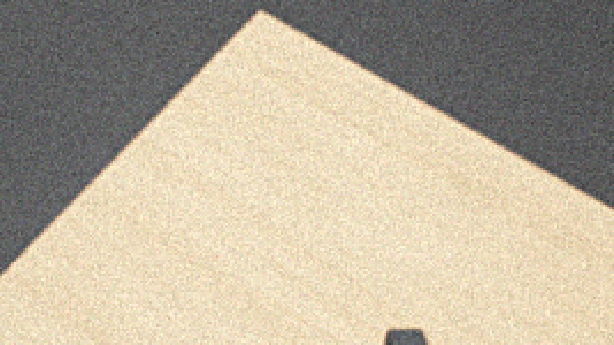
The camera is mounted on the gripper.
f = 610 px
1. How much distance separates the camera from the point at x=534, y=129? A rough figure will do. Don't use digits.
fifty-six inches
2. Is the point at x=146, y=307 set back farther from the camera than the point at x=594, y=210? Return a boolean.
false
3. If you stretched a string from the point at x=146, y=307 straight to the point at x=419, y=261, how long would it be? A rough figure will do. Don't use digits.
seven inches
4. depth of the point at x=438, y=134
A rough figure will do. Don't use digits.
eighteen inches
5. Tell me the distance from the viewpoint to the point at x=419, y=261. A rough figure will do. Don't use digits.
sixteen inches
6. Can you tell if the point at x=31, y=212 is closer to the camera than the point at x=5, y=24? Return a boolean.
true
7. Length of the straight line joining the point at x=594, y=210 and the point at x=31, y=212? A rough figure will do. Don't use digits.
forty-one inches
